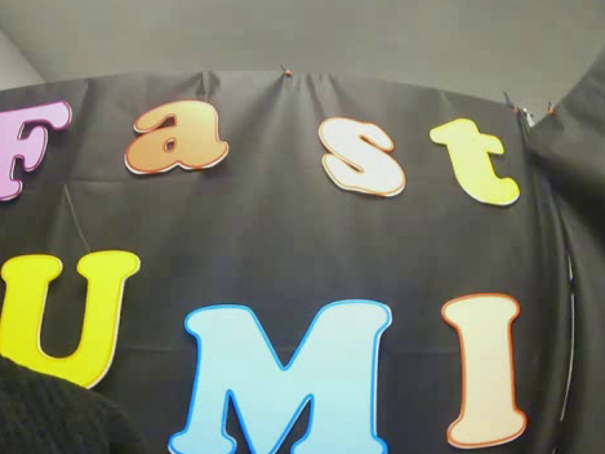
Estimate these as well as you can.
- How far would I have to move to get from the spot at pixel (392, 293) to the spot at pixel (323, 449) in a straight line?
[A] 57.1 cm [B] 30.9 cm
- B
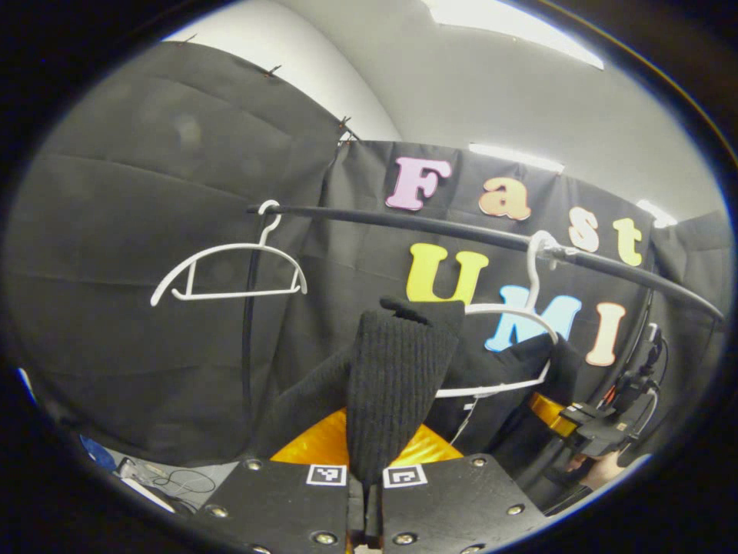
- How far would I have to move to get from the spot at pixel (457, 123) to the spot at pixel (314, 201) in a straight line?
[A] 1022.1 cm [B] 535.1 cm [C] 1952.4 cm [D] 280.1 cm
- D
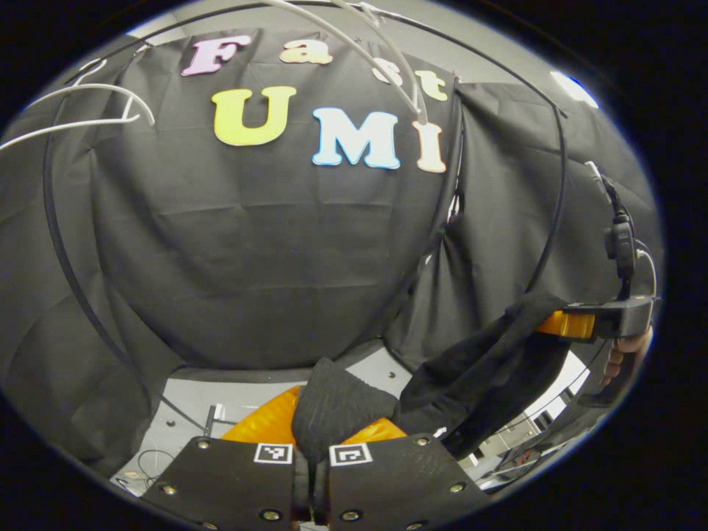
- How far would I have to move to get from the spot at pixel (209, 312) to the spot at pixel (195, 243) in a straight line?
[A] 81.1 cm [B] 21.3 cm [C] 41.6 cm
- B
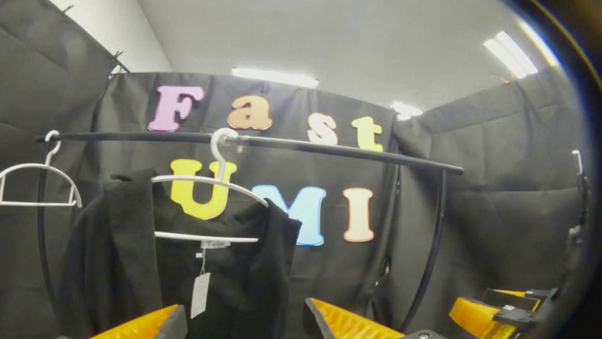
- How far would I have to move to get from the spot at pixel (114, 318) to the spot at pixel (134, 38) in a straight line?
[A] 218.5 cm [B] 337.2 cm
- B
